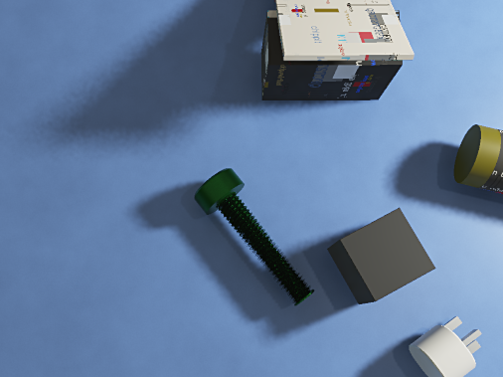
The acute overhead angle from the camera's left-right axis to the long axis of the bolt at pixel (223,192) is 51°.
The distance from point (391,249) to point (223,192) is 12.8cm.
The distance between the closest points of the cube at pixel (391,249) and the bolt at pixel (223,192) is 2.8cm.
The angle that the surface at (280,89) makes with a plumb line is 0°.
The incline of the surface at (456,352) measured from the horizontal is 1°.
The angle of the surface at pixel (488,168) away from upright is 51°.
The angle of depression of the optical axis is 76°.
